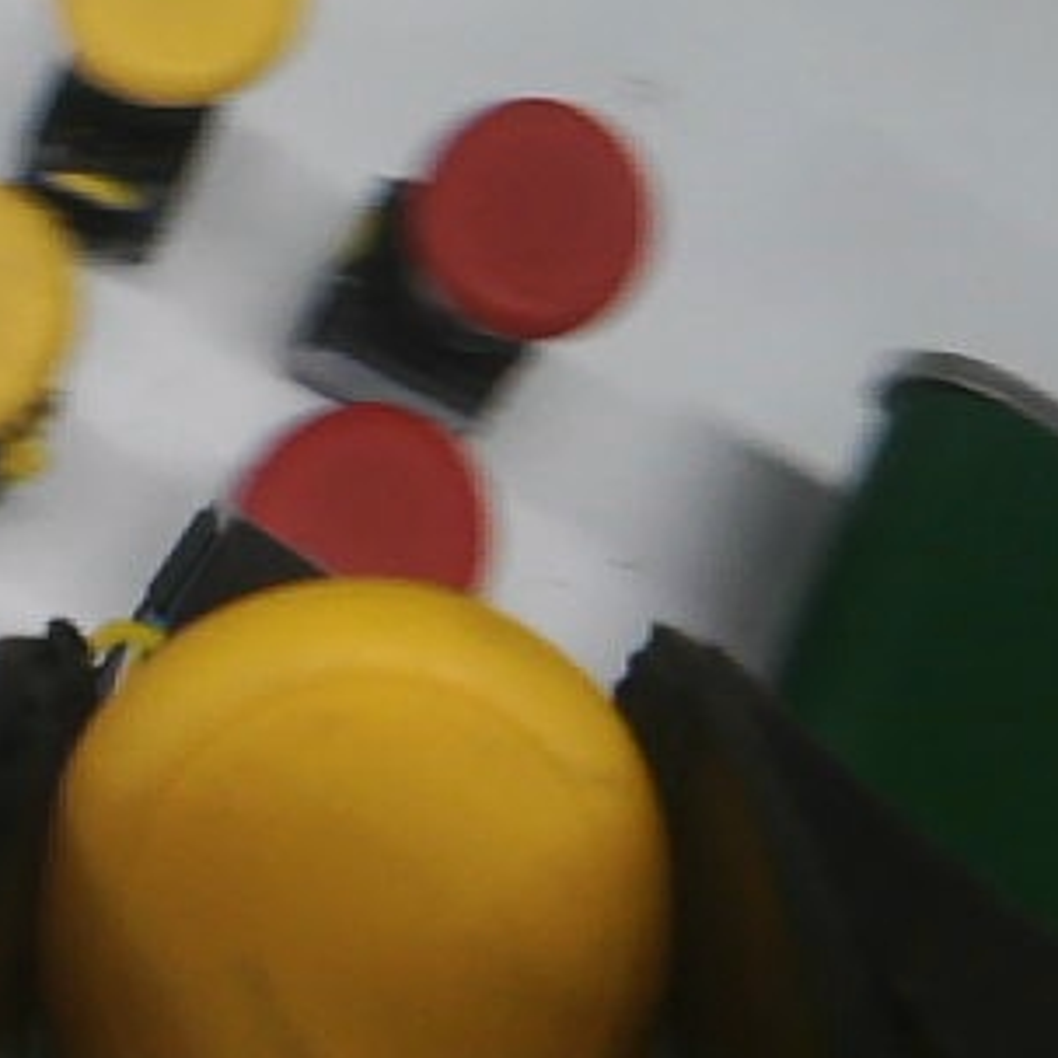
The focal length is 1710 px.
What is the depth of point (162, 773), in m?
0.10
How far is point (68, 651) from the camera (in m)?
0.12
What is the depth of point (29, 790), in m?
0.10
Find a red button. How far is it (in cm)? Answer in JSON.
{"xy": [364, 487], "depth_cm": 23.5}
